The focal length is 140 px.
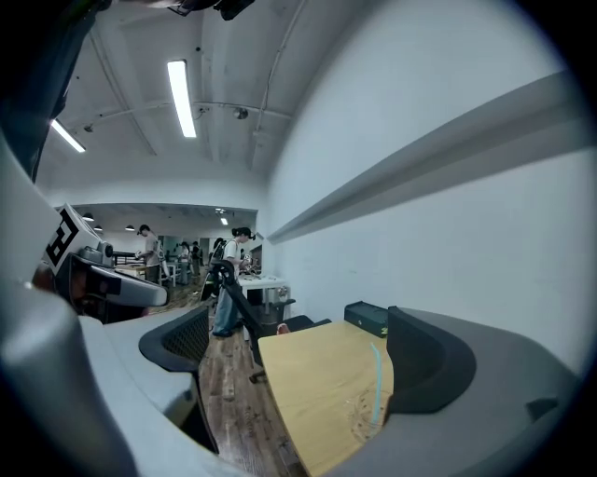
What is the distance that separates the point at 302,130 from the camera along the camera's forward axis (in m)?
1.328

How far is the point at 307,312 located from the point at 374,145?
1501mm

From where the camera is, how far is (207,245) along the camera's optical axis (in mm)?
4047

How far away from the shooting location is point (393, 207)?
630 millimetres

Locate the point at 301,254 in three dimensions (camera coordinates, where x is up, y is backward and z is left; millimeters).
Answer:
(-181, -1600, -41)

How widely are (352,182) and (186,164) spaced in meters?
3.446

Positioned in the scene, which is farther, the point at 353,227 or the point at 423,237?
the point at 353,227

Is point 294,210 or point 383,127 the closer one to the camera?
point 383,127

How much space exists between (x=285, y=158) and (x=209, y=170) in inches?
75.39

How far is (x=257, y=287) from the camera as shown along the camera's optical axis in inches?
65.56

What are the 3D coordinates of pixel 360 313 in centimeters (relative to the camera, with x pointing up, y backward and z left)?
(-36.4, -61.1, -30.4)

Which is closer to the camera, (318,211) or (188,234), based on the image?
(318,211)

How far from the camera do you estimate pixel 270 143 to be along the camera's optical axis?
2.242 m

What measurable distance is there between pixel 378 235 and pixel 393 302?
0.358m

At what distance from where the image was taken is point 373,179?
0.673 m

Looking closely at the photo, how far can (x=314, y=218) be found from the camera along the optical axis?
1.371m

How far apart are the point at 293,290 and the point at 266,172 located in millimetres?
2658

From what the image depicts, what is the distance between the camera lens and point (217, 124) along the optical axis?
5.778ft

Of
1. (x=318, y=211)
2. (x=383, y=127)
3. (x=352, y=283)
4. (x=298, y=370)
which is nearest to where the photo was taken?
(x=298, y=370)

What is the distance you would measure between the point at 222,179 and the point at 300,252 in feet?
7.931

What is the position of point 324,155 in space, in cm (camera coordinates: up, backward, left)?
(61.7, -94.0, -19.1)

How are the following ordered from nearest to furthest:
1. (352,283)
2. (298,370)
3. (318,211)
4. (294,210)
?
1. (298,370)
2. (352,283)
3. (318,211)
4. (294,210)

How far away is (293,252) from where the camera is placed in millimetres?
1859
